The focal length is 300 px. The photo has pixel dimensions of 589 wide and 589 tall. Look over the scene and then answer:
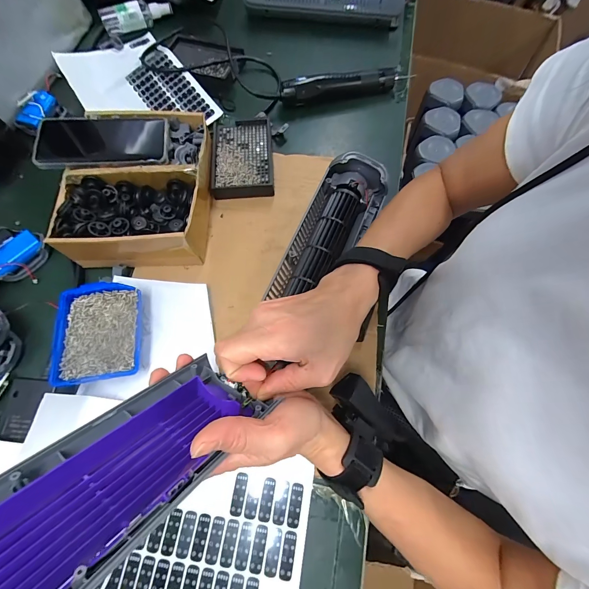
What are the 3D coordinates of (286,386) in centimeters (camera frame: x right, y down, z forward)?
(-0.6, 7.3, 23.8)

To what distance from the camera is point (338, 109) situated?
529mm

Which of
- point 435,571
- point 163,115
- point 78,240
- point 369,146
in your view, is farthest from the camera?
point 369,146

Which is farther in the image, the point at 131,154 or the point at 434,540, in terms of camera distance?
the point at 131,154

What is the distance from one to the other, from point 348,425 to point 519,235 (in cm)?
20.0

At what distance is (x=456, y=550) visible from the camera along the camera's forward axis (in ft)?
0.763

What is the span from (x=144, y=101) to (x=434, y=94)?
1.953 ft

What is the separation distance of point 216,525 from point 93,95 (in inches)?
26.35

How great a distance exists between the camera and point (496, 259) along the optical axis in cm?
22.2

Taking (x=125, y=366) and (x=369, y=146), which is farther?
(x=369, y=146)

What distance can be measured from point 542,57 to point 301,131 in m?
1.038

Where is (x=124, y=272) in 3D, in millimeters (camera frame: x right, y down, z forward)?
(-226, -29, 404)

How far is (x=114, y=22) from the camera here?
0.572 m

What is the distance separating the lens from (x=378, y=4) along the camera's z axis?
1.967 ft

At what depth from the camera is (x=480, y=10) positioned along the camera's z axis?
1037mm

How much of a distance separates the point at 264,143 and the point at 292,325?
1.213ft

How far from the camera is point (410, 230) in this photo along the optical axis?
1.025 feet

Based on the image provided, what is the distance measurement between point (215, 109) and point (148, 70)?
0.492ft

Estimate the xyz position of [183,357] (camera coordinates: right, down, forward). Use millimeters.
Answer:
(-92, 53, 252)

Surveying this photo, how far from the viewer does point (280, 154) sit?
18.76 inches

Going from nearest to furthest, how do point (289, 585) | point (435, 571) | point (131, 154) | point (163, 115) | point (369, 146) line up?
1. point (435, 571)
2. point (289, 585)
3. point (163, 115)
4. point (369, 146)
5. point (131, 154)

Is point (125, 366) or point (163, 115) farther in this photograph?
point (163, 115)

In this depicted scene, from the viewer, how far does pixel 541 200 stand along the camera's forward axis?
8.22 inches
